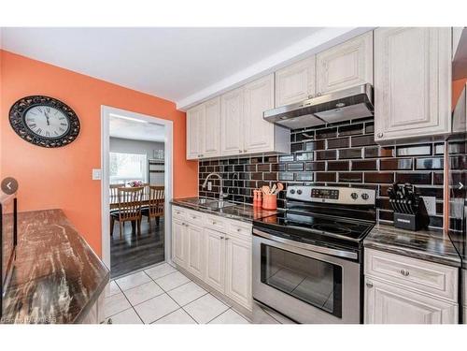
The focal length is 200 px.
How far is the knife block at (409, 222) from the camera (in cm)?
127.5
